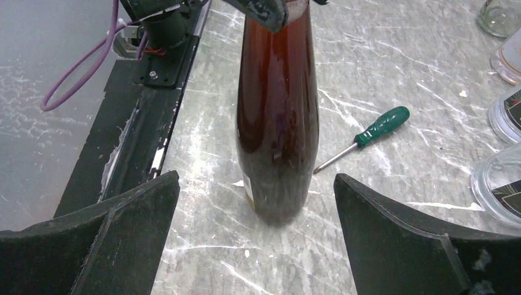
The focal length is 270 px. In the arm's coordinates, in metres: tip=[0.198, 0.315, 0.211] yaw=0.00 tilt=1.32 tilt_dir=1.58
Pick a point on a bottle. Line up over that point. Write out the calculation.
Bottle: pixel (277, 104)
Spot straight below the gripper: (264, 231)
Error right in the picture ≈ 0.013 m
Error up in the picture ≈ 0.052 m
Picture right, in the arm's axes = (cos(yaw), sin(yaw)) = (cos(0.00), sin(0.00)) = (1.000, 0.000)
Picture up, in the arm's axes = (-sin(yaw), cos(yaw)) = (0.000, 1.000)
Move = error right × picture right + error up × picture up = 0.013 × (1.000, 0.000) + 0.052 × (0.000, 1.000) = (0.013, 0.052) m
Goal = tip + move = (0.198, 0.315) + (0.013, 0.052) = (0.211, 0.367) m
Length of the move = √(0.013² + 0.052²) = 0.054 m
Lined up to begin with (within 0.02 m)? 0.054 ≥ 0.02, so no
